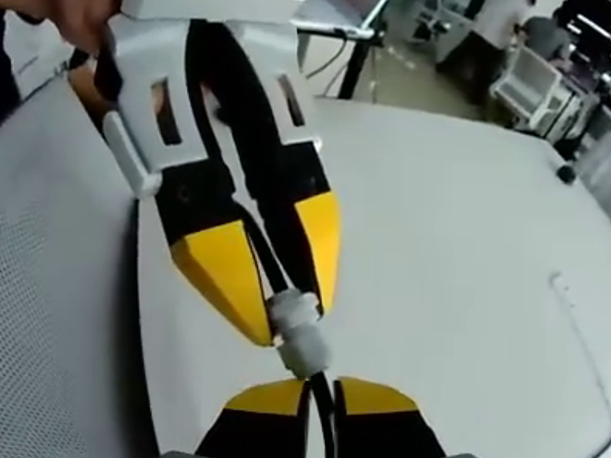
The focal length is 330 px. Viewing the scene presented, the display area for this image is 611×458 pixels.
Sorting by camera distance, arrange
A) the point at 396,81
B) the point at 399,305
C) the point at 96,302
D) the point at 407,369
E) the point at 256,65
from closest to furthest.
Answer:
the point at 256,65 → the point at 96,302 → the point at 407,369 → the point at 399,305 → the point at 396,81

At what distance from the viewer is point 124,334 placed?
0.821 ft

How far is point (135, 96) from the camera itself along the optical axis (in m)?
0.094

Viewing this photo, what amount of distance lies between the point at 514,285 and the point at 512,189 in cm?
27.1

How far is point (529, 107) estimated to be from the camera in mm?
1982

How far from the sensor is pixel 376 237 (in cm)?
38.6

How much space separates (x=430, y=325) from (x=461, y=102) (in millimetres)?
3229

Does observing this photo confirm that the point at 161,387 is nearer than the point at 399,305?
Yes

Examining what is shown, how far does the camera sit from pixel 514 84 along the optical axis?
203.5cm

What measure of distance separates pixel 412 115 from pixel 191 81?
62.0 centimetres

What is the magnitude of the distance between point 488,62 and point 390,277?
3356 millimetres

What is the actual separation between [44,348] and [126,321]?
0.309 ft

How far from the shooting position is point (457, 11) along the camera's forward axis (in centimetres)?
344.0

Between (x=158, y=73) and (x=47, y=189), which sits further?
(x=47, y=189)

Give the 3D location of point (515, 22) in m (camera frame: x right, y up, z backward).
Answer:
(1.963, 1.920, -2.133)

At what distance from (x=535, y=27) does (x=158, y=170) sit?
3210 mm

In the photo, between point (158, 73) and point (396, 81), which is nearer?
point (158, 73)

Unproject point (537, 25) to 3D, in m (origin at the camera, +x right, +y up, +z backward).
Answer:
(2.004, 1.748, -1.883)

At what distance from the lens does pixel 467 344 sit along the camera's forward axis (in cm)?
31.8

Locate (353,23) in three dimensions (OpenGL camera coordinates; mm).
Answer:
(81, 348, -475)

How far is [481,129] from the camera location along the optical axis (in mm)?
725

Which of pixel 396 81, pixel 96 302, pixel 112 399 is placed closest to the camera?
pixel 112 399

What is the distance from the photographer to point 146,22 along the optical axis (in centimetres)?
9.2
